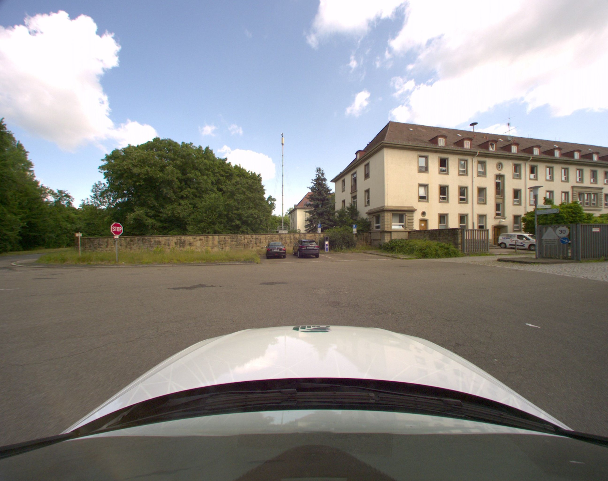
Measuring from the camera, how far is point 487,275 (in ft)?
29.0

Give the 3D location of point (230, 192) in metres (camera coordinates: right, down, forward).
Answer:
(-12.03, -7.10, 35.23)

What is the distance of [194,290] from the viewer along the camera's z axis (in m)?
6.61

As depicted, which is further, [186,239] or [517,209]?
[517,209]

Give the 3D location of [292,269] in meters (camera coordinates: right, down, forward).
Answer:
(-0.79, 1.48, 11.25)

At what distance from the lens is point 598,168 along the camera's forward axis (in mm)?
34049

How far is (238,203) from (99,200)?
20.6 meters

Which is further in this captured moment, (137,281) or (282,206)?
(282,206)

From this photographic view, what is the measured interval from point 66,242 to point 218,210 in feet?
266

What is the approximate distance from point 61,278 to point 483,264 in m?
20.2

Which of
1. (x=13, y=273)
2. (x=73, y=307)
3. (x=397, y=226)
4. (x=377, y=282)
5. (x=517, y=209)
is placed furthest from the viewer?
(x=517, y=209)

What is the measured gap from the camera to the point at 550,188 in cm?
3183

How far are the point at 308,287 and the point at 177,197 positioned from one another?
4399 cm

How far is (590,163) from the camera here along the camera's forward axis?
33.5 m

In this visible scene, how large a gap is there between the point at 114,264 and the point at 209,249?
725 cm

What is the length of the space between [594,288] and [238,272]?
40.0 feet

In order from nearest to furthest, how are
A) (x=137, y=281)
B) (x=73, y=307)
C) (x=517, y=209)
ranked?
(x=73, y=307), (x=137, y=281), (x=517, y=209)

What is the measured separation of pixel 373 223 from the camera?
28888 millimetres

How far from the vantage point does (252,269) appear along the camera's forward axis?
459 inches

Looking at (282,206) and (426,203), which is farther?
(282,206)

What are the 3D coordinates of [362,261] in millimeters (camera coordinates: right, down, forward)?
(3702, 1510, 15537)

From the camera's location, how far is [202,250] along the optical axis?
23599 millimetres

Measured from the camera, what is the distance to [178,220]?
37.2 meters
